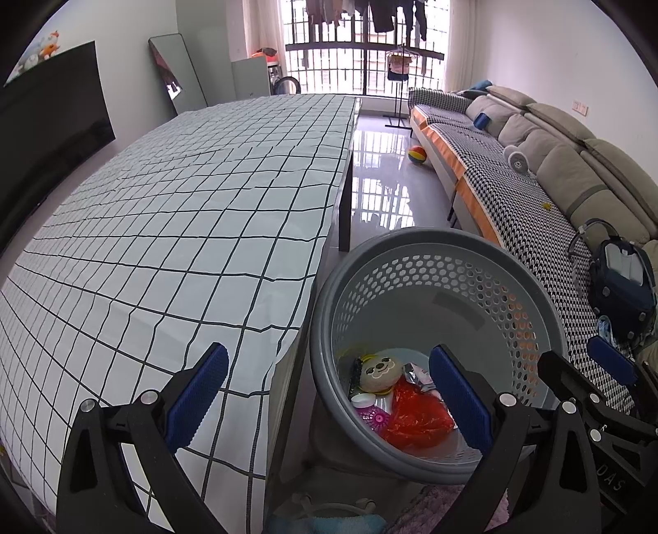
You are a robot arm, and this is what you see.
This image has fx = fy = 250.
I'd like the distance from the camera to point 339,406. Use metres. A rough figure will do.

0.16m

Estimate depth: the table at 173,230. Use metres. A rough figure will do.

0.25m

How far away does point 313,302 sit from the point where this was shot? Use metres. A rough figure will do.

0.20m

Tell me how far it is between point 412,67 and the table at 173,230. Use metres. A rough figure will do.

4.09m

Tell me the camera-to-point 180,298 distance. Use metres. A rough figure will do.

0.19m

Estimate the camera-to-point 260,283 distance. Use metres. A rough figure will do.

0.20m

